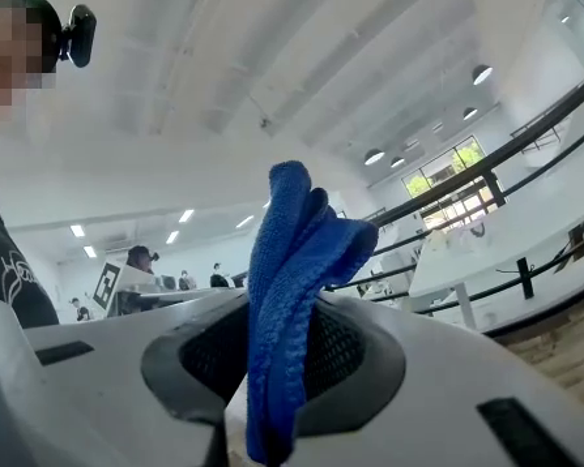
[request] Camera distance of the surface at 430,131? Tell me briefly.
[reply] It's roughly 5.44 metres from the lens.
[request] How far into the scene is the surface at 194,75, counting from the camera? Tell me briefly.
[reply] Close to 2.08 metres.
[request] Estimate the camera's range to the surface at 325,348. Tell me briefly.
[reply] It's roughly 0.09 metres from the lens.
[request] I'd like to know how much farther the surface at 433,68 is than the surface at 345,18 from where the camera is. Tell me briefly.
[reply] Depth difference is 1.35 metres.
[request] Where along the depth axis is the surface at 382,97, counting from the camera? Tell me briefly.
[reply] 4.13 metres, roughly.
